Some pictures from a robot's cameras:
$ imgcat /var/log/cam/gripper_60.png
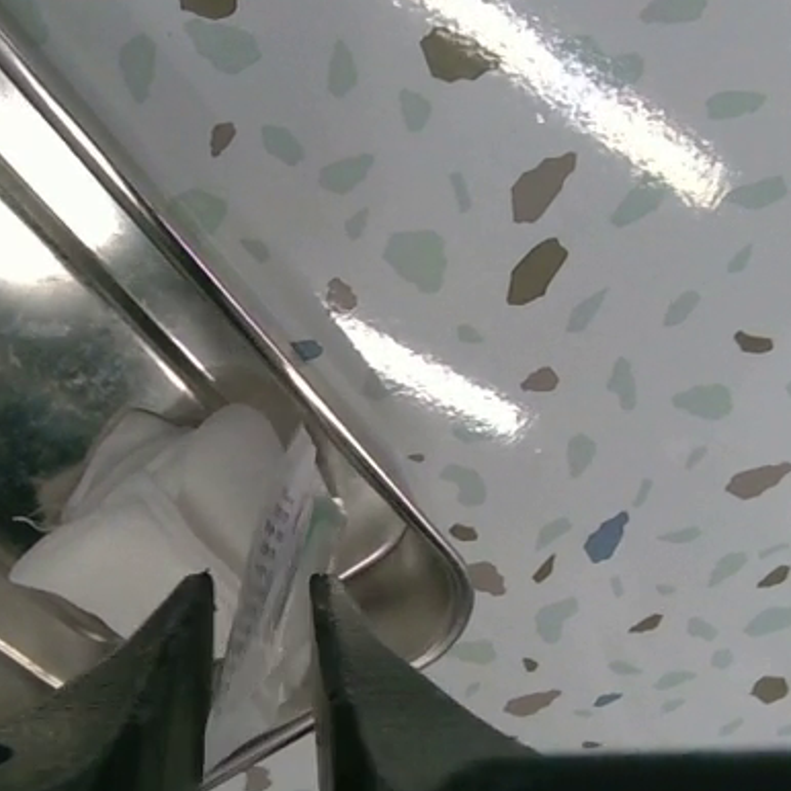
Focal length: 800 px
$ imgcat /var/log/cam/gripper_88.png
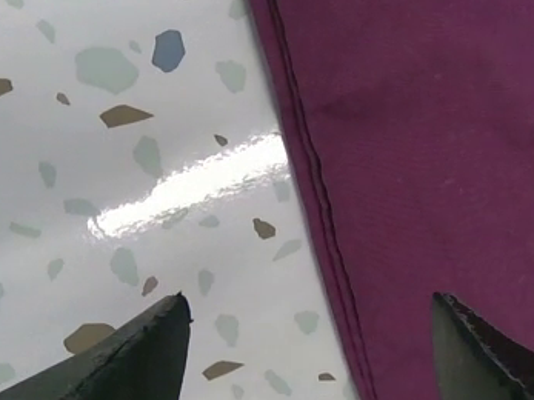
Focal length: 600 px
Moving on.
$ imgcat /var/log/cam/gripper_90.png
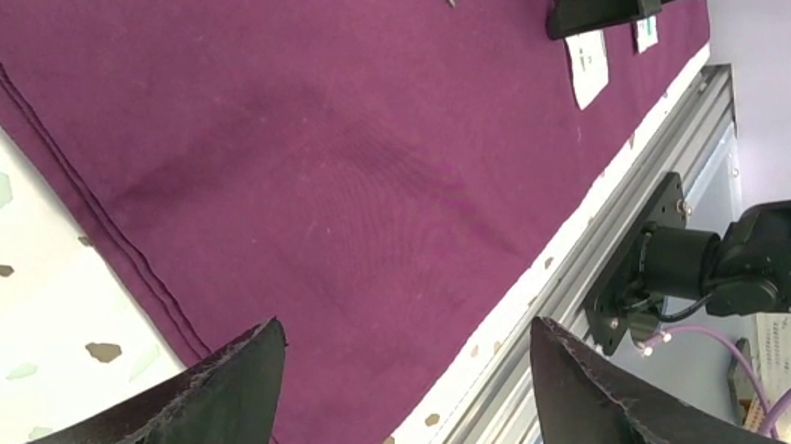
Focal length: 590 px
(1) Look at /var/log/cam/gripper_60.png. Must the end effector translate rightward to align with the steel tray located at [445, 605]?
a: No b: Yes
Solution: b
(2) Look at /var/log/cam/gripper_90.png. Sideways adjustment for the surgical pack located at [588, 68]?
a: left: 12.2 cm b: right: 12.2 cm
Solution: b
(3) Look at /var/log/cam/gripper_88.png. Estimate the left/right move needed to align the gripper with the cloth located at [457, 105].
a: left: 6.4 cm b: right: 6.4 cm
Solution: b
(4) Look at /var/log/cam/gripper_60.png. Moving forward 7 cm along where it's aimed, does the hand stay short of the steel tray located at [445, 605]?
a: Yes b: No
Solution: b
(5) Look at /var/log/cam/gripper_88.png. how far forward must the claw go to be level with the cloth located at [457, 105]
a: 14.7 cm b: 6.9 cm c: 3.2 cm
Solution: a
